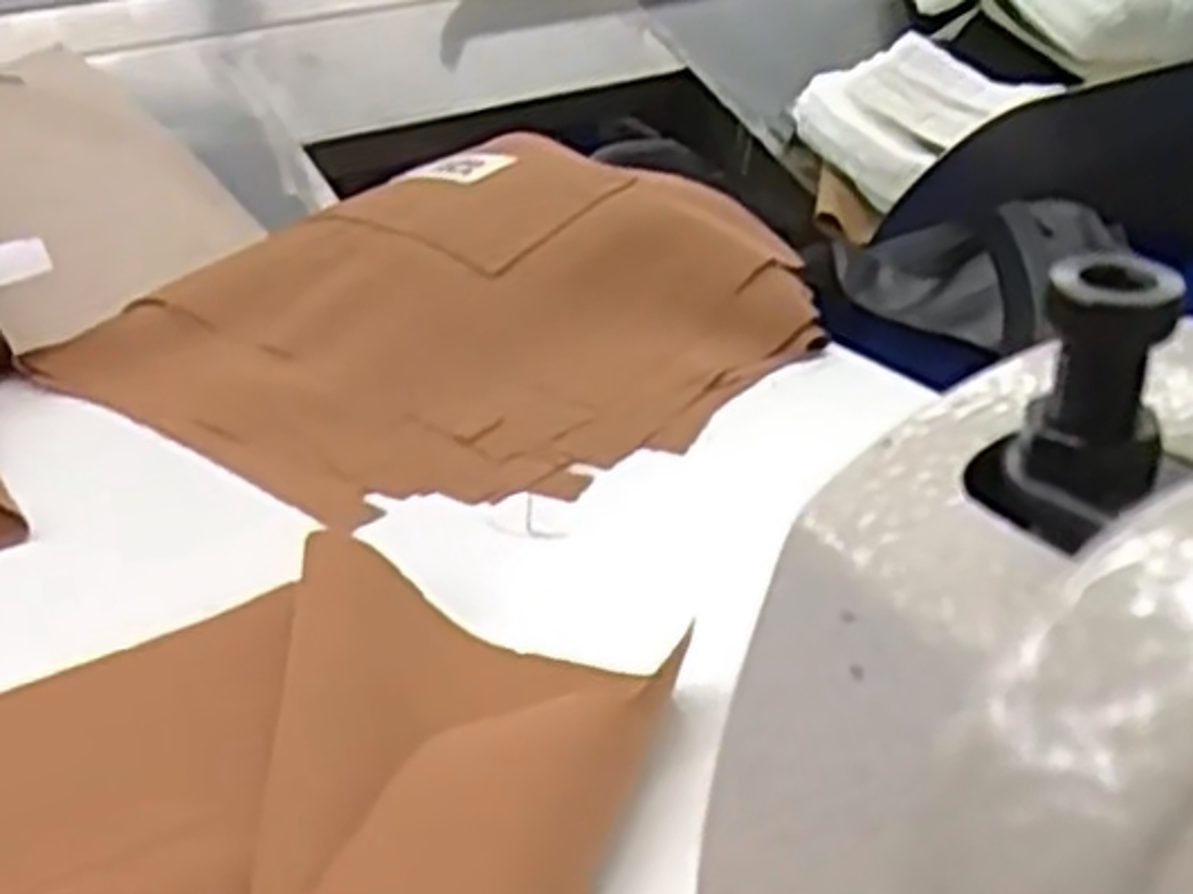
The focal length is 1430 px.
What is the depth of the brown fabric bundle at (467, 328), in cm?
64.1
